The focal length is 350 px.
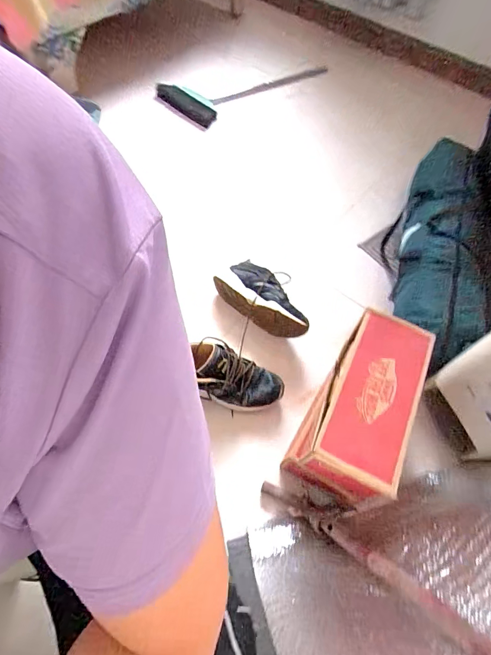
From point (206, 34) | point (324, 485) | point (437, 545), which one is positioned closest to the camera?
point (437, 545)

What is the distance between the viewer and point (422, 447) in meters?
0.782

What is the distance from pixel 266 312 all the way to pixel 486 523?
0.548 meters

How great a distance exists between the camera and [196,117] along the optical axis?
1317 millimetres

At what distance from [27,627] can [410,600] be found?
698 mm

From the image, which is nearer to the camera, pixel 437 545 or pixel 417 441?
pixel 437 545

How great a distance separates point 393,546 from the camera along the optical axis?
54.6cm

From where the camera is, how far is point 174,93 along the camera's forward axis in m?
1.336

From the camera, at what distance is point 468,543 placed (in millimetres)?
497

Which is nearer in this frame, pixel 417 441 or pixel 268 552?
pixel 268 552

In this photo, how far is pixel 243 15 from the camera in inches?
71.70

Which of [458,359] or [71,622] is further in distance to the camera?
[458,359]

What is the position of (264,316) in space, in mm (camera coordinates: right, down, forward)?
(45, -27, 849)

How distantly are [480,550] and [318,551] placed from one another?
246 millimetres

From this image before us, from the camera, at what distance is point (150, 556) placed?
0.161 meters

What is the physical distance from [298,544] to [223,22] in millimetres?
2595

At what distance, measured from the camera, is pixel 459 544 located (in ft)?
1.658

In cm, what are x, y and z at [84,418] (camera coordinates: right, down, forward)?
(-5.4, 3.0, 11.6)

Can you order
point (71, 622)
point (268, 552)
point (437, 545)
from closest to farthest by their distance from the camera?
point (71, 622), point (437, 545), point (268, 552)

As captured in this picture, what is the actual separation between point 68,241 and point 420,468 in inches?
33.44

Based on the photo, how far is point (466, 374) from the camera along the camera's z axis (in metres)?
0.653

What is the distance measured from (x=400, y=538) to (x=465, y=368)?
327 millimetres

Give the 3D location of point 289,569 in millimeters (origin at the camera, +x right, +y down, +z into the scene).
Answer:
(70, 391, 559)
